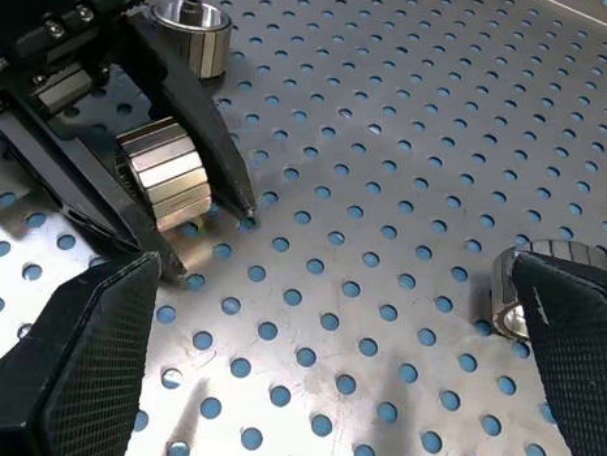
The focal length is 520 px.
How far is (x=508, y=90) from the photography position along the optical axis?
26.2 centimetres

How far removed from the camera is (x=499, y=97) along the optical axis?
0.844 ft

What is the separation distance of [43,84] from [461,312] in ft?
0.531

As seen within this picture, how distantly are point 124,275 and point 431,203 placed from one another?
0.506 feet

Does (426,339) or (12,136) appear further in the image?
(426,339)

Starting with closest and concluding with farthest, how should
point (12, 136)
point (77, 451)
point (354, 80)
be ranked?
point (77, 451), point (12, 136), point (354, 80)

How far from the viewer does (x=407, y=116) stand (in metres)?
0.239

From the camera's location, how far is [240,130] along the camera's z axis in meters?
0.216

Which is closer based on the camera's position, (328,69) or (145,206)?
(145,206)

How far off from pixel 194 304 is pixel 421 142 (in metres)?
0.125

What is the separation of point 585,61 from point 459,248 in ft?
0.526

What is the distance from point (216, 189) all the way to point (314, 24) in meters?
0.131

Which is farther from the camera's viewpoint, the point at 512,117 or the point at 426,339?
the point at 512,117

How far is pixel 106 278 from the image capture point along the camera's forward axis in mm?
80

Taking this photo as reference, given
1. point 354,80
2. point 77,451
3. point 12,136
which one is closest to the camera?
point 77,451

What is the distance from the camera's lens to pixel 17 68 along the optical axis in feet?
0.468

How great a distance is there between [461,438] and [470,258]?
68mm

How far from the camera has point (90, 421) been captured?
0.222 ft

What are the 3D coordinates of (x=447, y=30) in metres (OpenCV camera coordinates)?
(0.079, -0.108, 0.281)

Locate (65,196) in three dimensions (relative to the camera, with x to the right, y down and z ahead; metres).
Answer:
(-0.072, -0.010, 0.150)

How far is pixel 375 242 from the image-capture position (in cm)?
19.8

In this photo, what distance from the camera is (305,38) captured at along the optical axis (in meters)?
0.258

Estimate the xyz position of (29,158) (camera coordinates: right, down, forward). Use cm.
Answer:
(-8.2, -2.1, 14.8)
